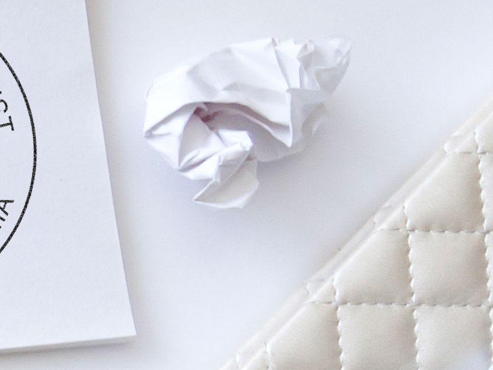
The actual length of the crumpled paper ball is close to 1.7 inches.
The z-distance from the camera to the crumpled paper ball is 11.8 inches.
